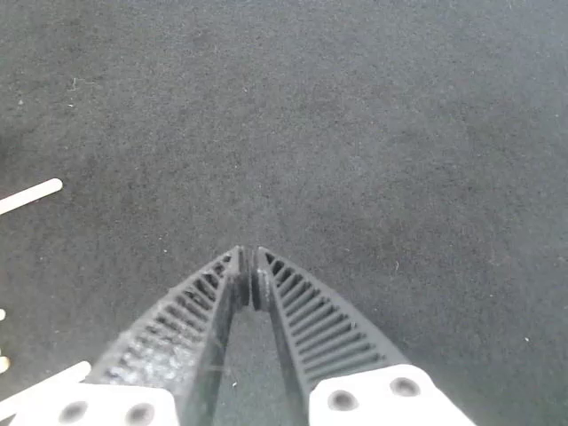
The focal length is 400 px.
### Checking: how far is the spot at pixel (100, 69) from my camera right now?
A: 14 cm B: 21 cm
B

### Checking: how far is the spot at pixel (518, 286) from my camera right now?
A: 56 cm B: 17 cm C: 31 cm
B

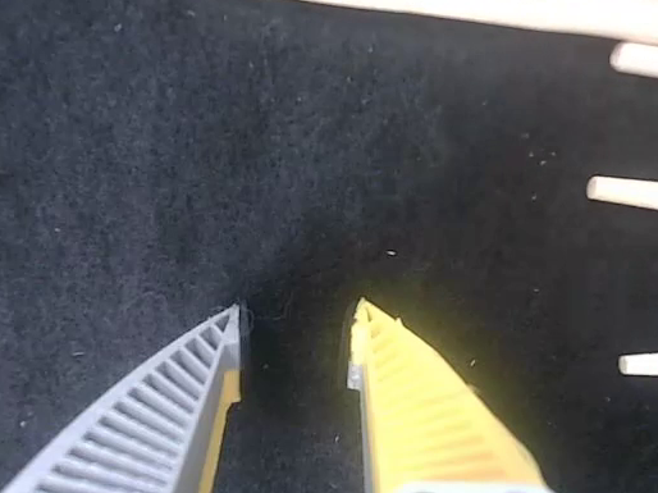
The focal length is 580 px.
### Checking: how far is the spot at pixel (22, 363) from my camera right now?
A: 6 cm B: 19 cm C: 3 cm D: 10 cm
D

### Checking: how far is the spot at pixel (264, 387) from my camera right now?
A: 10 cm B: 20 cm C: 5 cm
A

